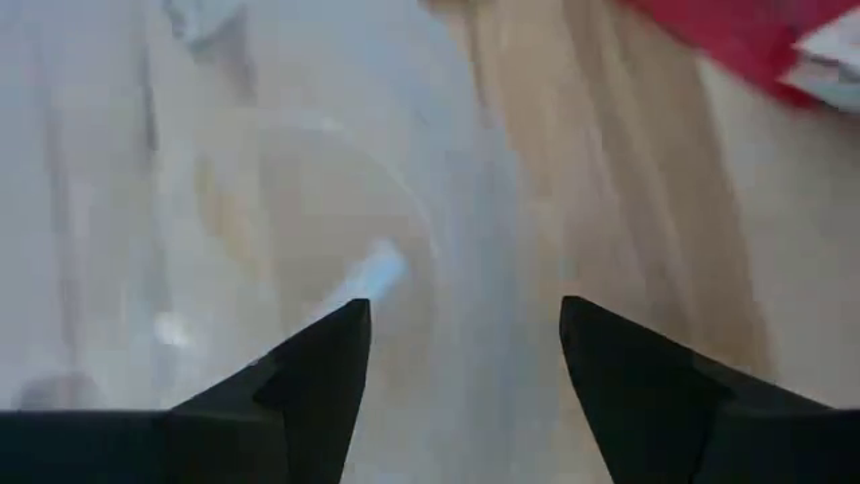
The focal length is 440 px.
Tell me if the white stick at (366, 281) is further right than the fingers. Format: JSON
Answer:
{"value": false}
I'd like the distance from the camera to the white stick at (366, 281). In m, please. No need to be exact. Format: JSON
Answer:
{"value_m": 0.13}
